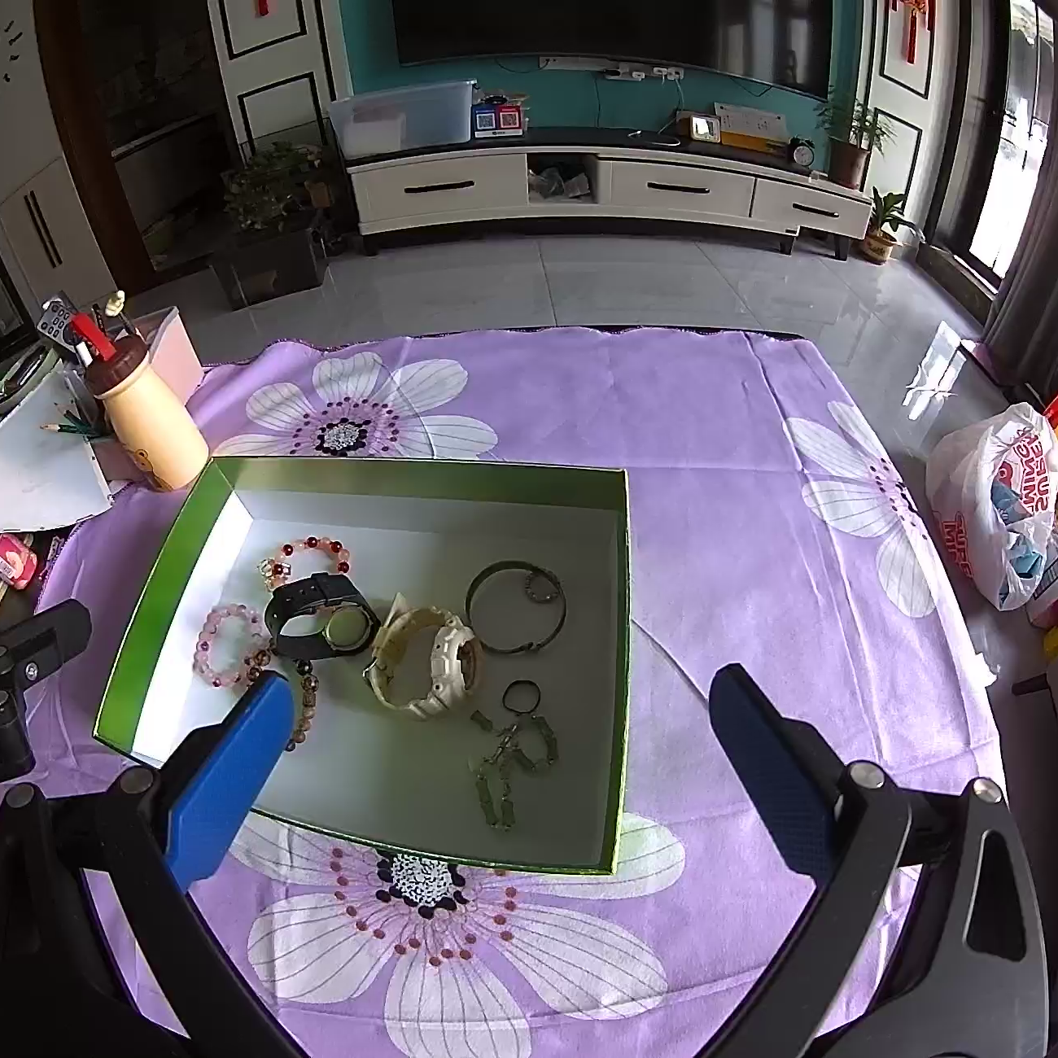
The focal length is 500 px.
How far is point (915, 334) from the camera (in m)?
1.325
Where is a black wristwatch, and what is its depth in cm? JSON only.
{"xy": [315, 592], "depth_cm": 25.3}
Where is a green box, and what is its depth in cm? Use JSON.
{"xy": [373, 776], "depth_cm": 24.8}
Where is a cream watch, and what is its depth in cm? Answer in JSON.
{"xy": [455, 655], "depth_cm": 24.9}
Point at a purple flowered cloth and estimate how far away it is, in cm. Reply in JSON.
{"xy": [785, 556], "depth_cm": 31.6}
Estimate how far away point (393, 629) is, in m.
0.283
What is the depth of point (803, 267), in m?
1.549
